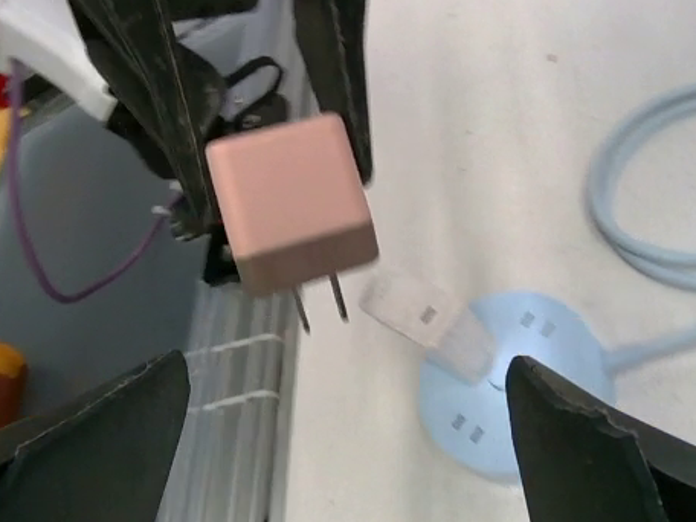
<question>How far forward, along the gripper's axis, is the round blue socket at (464, 415) from the tips of the jaws?</question>
<answer>72 mm</answer>
<question>Compared with the jaws, is the round blue socket at (464, 415) on the left or the right?</question>
<answer>right</answer>
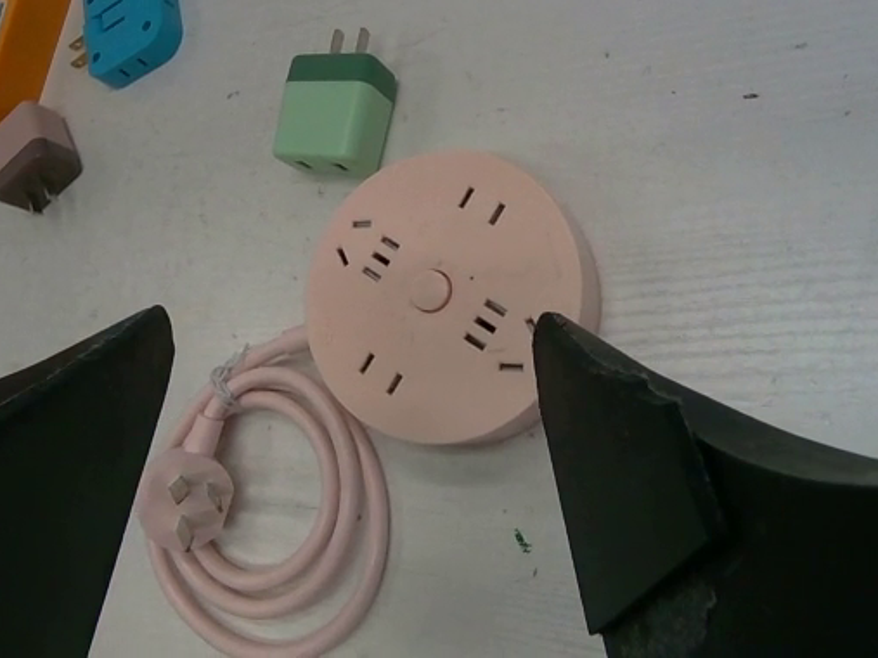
<question>How far forward, along the gripper's axis, is the pink round socket at (442, 258) from the tips of the jaws?</question>
<answer>62 mm</answer>
<question>Compared with the jaws, is the pink round socket at (442, 258) on the left or the right?</question>
<answer>right</answer>
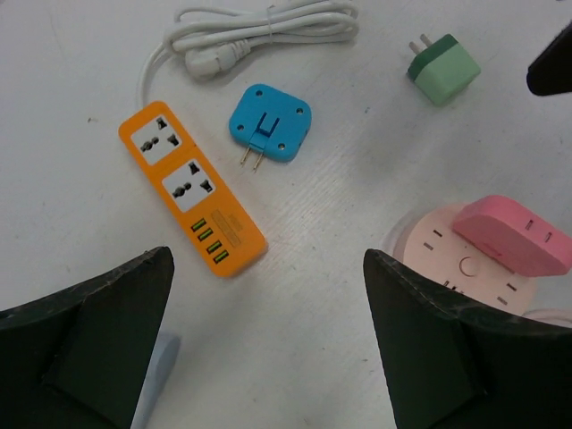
<question>How far forward, along the gripper's axis, is the blue plug at (271, 121) from the tips of the jaws?</question>
<answer>178 mm</answer>
<question>Compared with the jaws, is the orange power strip at (211, 216) on the left or the right?</question>
<answer>left</answer>
